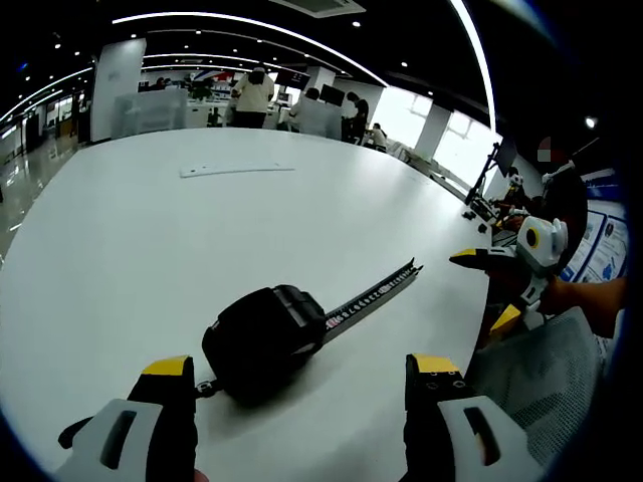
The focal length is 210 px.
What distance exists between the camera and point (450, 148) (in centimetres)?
391.1

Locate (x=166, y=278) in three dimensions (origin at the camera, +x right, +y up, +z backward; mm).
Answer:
(-155, -26, -196)

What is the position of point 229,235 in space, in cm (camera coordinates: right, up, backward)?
(-10.7, 2.7, -27.8)

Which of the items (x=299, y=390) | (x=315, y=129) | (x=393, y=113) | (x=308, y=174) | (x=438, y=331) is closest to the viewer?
(x=299, y=390)

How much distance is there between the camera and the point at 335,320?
21.3cm

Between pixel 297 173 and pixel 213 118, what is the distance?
3217mm

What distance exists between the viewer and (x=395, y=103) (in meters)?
4.61

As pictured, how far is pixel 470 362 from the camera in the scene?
0.22 m

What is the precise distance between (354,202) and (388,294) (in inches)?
11.11

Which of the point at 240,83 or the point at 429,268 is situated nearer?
the point at 429,268

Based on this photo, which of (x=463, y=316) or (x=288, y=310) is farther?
(x=463, y=316)

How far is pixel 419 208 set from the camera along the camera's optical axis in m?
0.64

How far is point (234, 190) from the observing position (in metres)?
0.38

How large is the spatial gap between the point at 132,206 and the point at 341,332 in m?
0.37

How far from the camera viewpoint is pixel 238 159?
51.5 centimetres

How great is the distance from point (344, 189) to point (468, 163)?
5.25 meters

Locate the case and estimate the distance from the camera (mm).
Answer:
(262, 339), 106 mm

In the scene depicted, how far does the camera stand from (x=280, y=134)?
945mm
